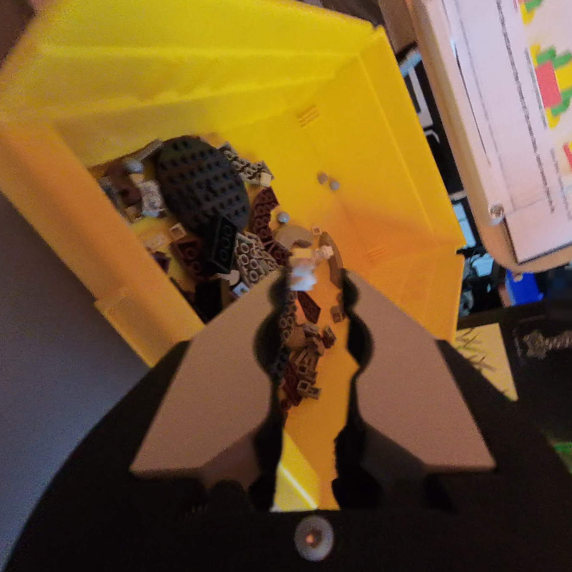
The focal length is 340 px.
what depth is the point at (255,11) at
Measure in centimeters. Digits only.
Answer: 14.5
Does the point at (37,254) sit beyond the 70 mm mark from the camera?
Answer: yes
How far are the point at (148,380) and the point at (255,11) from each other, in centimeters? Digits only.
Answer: 14.8
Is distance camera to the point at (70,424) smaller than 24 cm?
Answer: yes
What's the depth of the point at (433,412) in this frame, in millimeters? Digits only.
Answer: 70
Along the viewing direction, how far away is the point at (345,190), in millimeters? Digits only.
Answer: 364
